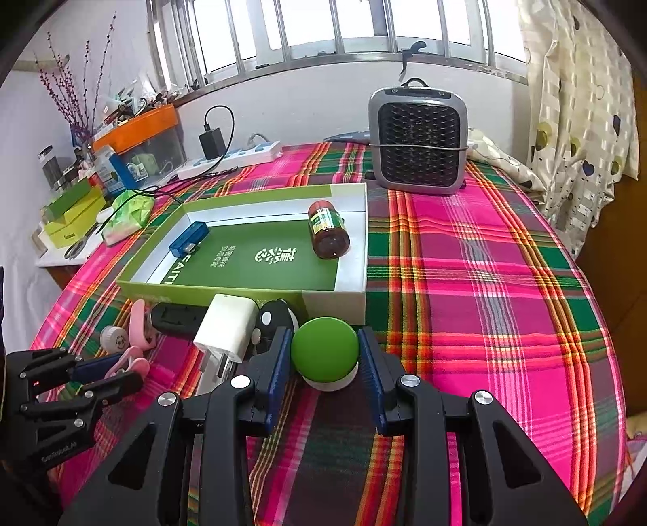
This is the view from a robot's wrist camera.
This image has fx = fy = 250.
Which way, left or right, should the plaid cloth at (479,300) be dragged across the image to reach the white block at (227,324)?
left
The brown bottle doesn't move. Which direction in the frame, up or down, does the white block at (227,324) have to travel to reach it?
up
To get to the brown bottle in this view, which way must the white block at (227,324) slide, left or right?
right
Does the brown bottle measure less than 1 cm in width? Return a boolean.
false
